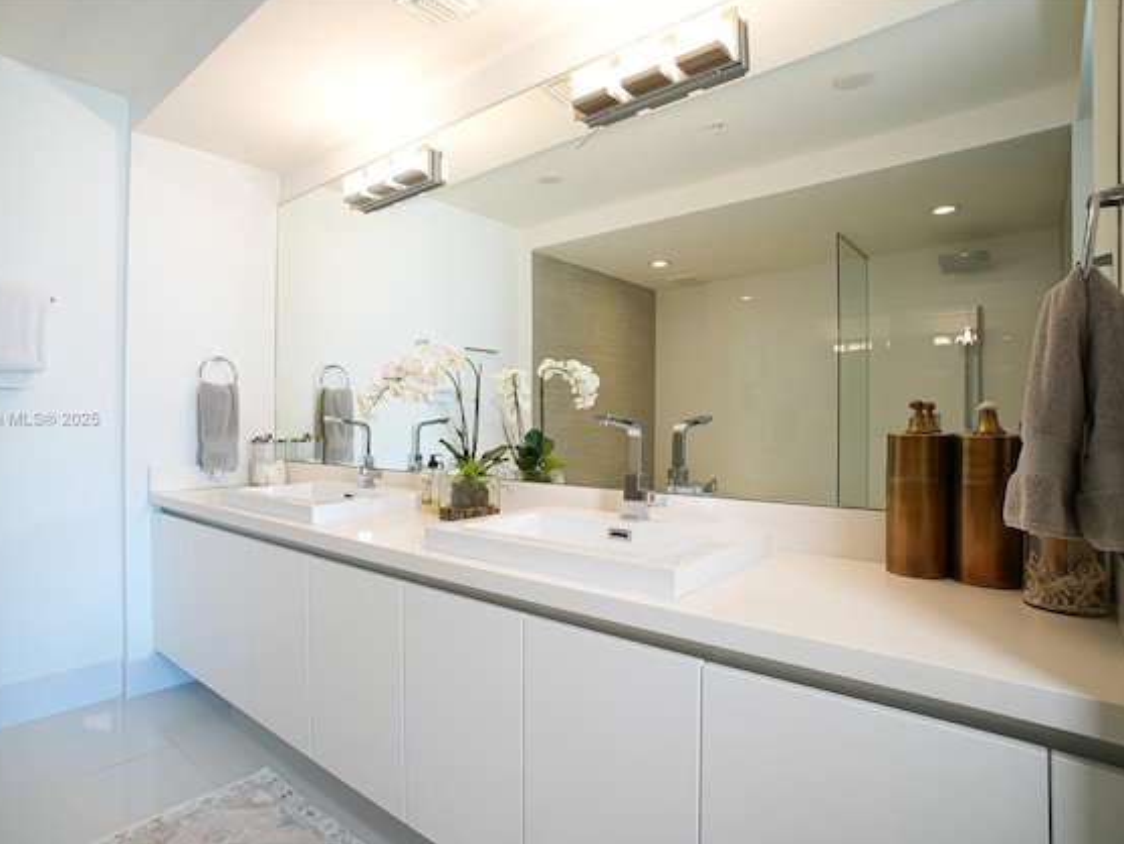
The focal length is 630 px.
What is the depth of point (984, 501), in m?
1.048
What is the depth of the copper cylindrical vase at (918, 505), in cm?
112.5
